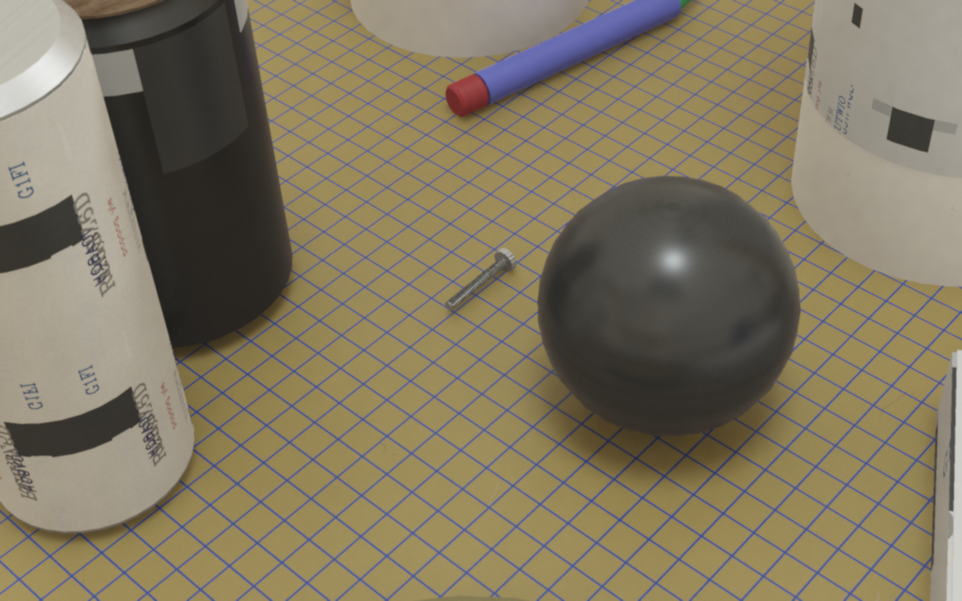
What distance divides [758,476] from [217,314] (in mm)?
154

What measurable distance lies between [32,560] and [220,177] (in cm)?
10.8

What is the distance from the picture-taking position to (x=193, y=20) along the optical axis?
34.8 cm

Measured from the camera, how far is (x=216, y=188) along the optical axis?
381 mm

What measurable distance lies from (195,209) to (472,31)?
0.534ft

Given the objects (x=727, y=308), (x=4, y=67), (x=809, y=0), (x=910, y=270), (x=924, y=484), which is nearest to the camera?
(x=4, y=67)

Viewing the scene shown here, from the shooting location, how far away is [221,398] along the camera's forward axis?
404 mm

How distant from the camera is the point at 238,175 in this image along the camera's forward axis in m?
0.39

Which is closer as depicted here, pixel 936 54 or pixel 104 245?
pixel 104 245

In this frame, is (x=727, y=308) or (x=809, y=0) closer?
(x=727, y=308)

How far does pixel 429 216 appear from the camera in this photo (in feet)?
1.49

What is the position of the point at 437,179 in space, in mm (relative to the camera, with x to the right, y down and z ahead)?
(-14, -39, 468)

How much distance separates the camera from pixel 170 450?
1.213ft

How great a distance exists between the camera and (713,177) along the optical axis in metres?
0.46

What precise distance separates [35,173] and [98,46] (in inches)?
2.24

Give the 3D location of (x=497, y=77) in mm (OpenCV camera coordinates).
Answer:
(6, -75, 489)

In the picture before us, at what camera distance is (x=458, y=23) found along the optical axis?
507mm
